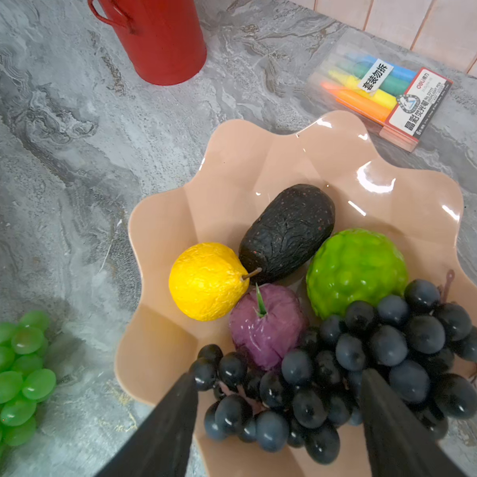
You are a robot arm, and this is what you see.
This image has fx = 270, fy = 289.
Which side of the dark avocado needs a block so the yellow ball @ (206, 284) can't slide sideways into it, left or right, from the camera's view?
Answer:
Left
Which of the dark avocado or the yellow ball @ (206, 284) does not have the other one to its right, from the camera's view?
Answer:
The dark avocado
